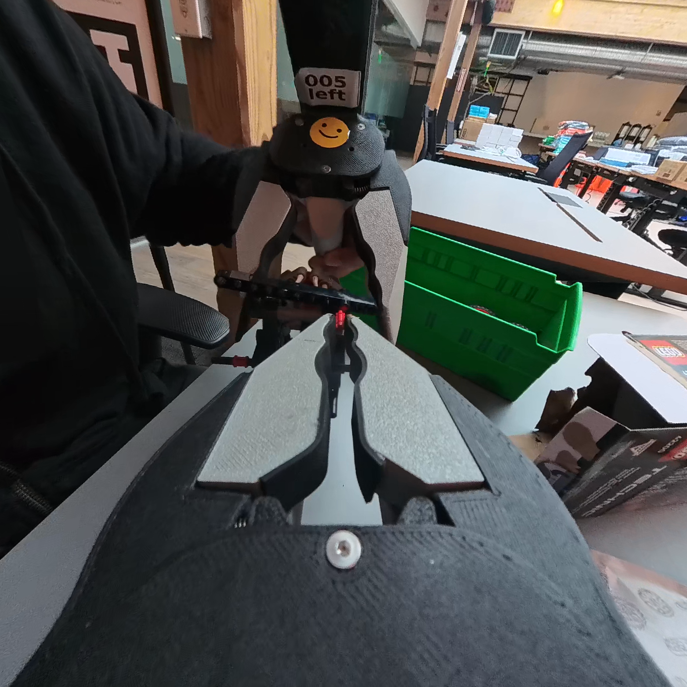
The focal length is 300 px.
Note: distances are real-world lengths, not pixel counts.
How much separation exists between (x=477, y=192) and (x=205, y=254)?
1795 mm

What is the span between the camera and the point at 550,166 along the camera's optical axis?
2755 mm

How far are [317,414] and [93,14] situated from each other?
2.791 ft

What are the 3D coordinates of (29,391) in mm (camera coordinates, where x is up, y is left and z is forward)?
(-40, 258, 240)

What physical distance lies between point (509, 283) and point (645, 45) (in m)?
8.034

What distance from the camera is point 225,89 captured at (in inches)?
29.64

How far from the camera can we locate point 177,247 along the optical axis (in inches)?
83.08

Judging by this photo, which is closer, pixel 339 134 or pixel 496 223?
pixel 339 134

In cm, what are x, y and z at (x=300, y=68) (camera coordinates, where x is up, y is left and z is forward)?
(15.3, 2.4, 16.5)

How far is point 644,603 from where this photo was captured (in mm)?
215

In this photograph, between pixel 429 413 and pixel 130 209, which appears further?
pixel 130 209

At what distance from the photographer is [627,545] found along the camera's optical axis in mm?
255

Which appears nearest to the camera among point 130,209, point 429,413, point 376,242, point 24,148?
point 429,413

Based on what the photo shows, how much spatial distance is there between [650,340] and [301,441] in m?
0.320

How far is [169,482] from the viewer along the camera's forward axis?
0.207 ft

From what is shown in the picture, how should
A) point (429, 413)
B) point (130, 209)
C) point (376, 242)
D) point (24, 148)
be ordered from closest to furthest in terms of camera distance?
point (429, 413)
point (376, 242)
point (24, 148)
point (130, 209)

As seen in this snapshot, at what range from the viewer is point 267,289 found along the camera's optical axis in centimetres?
15.7

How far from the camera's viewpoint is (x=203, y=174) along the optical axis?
36.1cm

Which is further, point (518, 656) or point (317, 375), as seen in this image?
point (317, 375)

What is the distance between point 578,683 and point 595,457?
201 mm

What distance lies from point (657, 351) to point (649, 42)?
8235mm

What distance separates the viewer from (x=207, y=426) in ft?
0.251

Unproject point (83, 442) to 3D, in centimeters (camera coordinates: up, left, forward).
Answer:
(-8.9, 23.4, 26.4)
